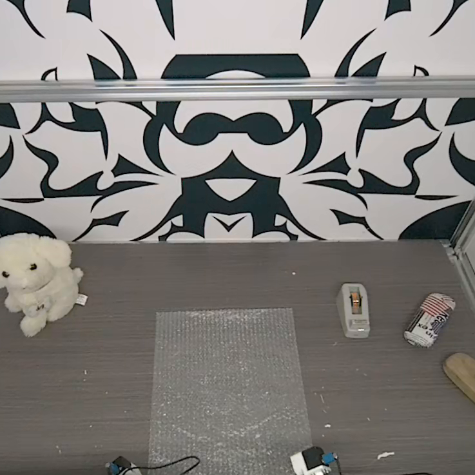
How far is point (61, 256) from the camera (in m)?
0.97
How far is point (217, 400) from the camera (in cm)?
95.9
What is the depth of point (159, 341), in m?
1.04
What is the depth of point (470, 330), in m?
1.09
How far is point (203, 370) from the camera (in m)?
1.00
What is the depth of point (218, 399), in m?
0.96
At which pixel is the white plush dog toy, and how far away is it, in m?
(44, 285), 0.989 m
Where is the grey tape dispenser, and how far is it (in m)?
(354, 300), 1.055 m
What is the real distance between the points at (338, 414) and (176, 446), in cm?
32.1
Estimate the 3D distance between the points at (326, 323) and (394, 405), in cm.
22.1
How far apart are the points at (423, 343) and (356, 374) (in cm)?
16.0
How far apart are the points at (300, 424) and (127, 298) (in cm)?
47.0
